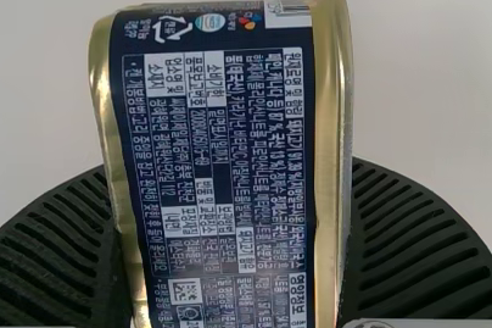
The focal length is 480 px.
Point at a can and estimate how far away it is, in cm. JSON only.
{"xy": [222, 98], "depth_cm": 8.6}
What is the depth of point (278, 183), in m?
0.091
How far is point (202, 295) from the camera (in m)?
0.099
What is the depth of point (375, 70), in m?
0.236
